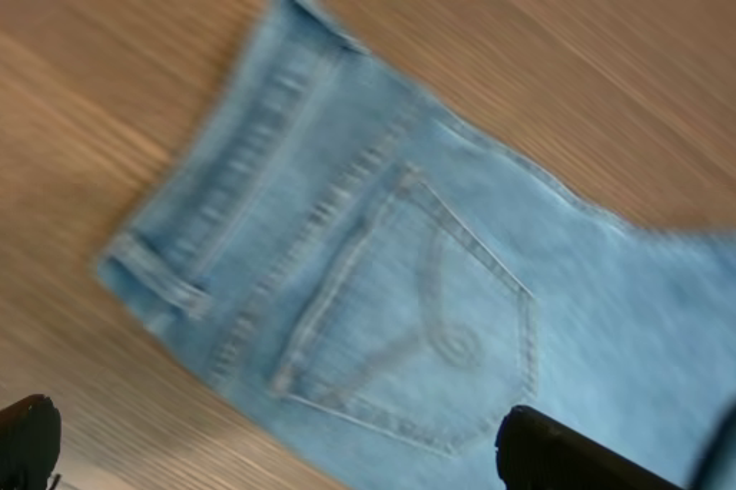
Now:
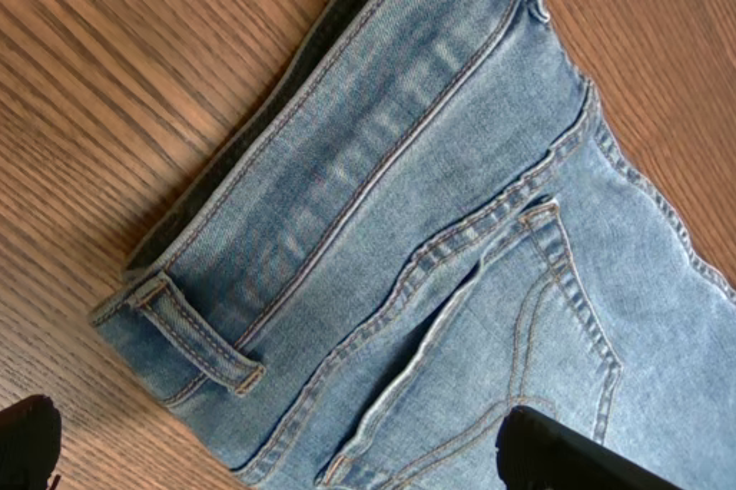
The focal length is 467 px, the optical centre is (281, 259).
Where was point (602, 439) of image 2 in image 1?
[533, 362]
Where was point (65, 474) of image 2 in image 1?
[94, 395]
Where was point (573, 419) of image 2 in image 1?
[499, 344]
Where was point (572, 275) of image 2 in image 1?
[457, 224]
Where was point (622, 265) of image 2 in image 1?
[501, 212]
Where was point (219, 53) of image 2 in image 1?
[165, 114]
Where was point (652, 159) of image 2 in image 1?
[513, 131]
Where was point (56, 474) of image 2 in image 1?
[89, 395]
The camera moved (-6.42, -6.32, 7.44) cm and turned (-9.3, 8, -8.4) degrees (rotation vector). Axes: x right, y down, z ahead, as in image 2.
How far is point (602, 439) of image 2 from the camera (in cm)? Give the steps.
In image 1: (533, 362)
Lens distortion: small
Corrected for the turn = (533, 362) rotated by (9.3, -8, 8.4) degrees = (438, 309)
Shift in x = 438 − 602 = -164 px
Pixels from centre = 438 − 281 = 157 px
Depth = (focal length × move right − pixels from centre × move ahead) / shift = (467 × (-6.42) − 157 × 7.44) / (-164) = (-2998.14 − 1168.08) / (-164) = -4166.22 / (-164) = 25.4 cm
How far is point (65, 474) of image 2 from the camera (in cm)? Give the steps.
In image 1: (94, 395)
Lens distortion: small
Corrected for the turn = (94, 395) rotated by (9.3, -8, 8.4) degrees = (7, 288)
Shift in y = 288 − 474 = -186 px
Pixels from centre = 288 − 259 = 29 px
Depth = (focal length × move down − pixels from centre × move ahead) / shift = (467 × (-6.32) − 29 × 7.44) / (-186) = (-2951.44 − 215.76) / (-186) = -3167.2 / (-186) = 17.0 cm
